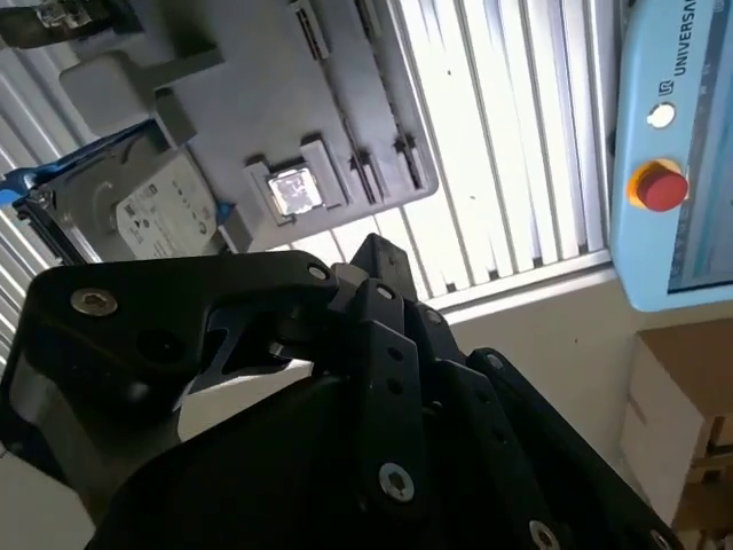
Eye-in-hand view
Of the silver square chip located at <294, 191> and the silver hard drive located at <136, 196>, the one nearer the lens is the silver hard drive.
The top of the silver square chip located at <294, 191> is 19 mm above the table.
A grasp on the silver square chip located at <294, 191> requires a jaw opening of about 35 mm.
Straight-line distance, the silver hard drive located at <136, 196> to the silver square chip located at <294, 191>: 116 mm.
